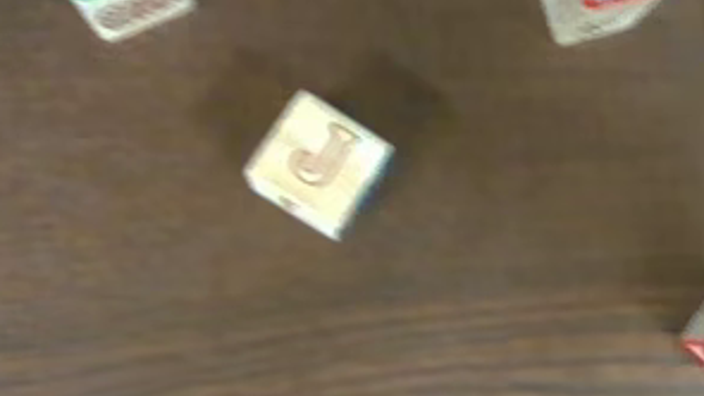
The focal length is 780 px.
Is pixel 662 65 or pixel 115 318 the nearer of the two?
pixel 115 318

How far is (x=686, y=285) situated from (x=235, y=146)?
161 millimetres

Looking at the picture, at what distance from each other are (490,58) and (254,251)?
10.3cm

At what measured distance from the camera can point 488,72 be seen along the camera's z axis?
26.9 cm

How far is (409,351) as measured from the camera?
0.253m

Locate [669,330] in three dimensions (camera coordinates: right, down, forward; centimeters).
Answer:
(11.1, 4.6, 25.6)

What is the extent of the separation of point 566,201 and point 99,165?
15.1 centimetres

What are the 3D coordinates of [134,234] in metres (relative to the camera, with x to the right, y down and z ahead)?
(-0.065, 0.012, 0.257)

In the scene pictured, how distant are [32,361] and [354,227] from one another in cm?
10.3

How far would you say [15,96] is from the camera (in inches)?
10.35

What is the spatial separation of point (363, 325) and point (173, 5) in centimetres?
11.6

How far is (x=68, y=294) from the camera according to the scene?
0.830 ft

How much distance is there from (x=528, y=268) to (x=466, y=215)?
0.028 metres

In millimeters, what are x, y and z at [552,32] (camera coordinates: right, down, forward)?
(71, -59, 272)

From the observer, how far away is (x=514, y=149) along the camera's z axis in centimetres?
26.5

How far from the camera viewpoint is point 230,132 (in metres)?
0.263

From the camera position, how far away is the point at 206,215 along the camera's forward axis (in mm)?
258

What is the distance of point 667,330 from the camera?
0.256 metres

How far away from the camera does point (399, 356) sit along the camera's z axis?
0.252m
